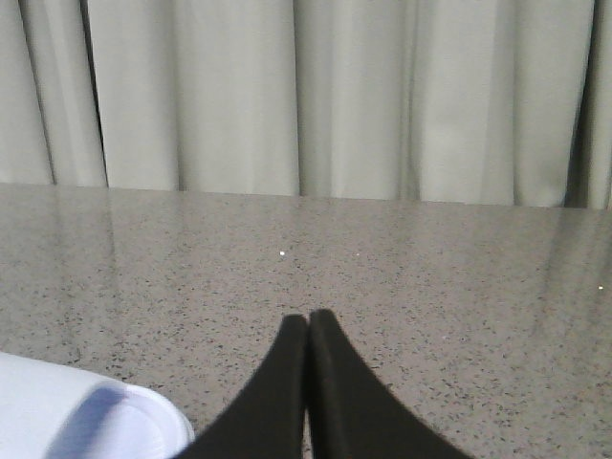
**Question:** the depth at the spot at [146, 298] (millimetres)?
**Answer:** 357

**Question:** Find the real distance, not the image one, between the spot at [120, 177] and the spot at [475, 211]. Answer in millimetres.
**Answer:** 471

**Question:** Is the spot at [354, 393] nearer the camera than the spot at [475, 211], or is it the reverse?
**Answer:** spot at [354, 393]

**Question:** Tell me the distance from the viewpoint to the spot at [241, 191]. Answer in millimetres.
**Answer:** 644

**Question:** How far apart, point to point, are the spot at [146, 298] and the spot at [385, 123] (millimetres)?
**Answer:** 381

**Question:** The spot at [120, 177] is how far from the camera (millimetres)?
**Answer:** 639

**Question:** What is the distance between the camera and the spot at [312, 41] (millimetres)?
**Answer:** 590

